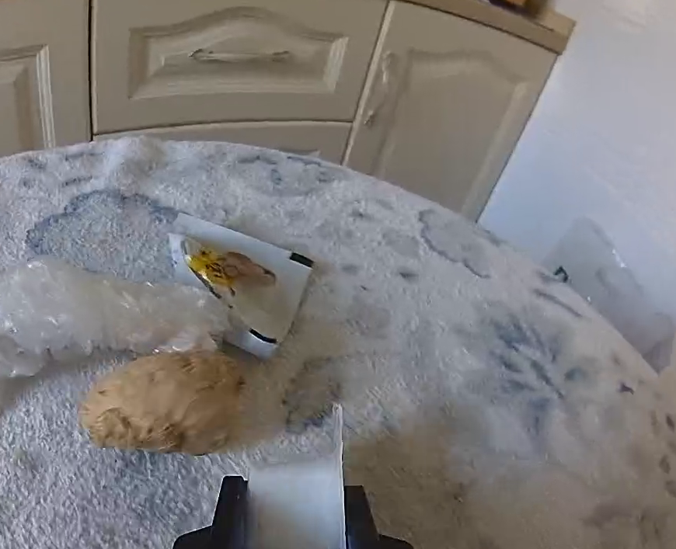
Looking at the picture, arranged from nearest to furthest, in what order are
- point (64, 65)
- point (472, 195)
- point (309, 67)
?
point (64, 65) → point (309, 67) → point (472, 195)

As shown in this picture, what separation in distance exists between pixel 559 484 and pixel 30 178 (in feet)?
0.869

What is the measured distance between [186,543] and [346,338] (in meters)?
0.100

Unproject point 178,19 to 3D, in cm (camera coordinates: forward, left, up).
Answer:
(51.9, 18.2, 32.6)

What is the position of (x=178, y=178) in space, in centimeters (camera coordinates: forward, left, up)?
(22.1, 7.4, 4.8)

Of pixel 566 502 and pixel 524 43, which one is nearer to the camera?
pixel 566 502

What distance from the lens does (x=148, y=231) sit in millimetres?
189

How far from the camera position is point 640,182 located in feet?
2.420

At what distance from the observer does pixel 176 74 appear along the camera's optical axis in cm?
57.3

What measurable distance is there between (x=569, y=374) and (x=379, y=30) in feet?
2.034

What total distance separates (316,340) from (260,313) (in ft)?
0.070

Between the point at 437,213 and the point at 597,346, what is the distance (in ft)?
0.348

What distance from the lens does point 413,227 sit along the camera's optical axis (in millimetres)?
236

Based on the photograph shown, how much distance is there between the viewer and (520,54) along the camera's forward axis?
2.599 feet

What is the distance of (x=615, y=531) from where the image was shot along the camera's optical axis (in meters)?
0.138

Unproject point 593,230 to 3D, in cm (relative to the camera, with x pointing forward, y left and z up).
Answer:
(75.7, -43.8, 9.5)

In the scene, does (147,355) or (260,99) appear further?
(260,99)

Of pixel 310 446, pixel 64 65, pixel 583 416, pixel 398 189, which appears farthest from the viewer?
pixel 64 65

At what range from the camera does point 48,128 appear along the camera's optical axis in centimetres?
52.6

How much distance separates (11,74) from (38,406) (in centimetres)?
52.8

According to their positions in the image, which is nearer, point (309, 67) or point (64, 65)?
point (64, 65)

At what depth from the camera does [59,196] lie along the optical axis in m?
0.195

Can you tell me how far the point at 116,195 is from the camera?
20.1 cm
